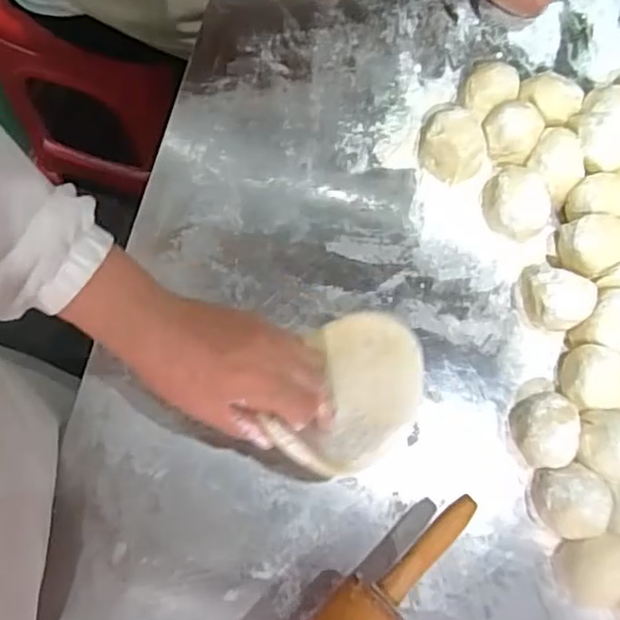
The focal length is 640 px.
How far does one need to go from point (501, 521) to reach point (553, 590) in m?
0.06

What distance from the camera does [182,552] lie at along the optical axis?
505 millimetres

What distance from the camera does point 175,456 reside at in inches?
20.50

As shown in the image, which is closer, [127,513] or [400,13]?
[127,513]

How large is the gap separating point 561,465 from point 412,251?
213 millimetres

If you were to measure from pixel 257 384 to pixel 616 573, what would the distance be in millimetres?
304

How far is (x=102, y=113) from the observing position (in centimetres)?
111.0

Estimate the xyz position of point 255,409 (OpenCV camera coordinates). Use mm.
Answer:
(-35, 65, 416)

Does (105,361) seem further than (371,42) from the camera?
No

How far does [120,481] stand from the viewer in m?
0.51

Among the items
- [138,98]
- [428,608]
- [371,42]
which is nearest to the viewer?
[428,608]

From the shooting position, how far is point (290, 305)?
1.830ft

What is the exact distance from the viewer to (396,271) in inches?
22.28

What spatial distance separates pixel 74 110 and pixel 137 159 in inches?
5.16

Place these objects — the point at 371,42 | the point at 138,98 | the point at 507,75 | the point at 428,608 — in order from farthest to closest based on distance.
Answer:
the point at 138,98 > the point at 371,42 > the point at 507,75 > the point at 428,608

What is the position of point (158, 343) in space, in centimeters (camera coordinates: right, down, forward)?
(-9.5, 2.1, 40.4)

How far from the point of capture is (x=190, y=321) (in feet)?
1.36

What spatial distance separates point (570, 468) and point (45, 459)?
40.1 centimetres

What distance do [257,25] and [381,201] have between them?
0.694 ft

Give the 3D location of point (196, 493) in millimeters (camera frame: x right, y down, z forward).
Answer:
(-91, 147, 515)

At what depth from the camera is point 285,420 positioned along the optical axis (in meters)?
0.42

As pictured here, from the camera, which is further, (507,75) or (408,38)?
(408,38)

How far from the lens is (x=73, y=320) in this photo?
0.40m
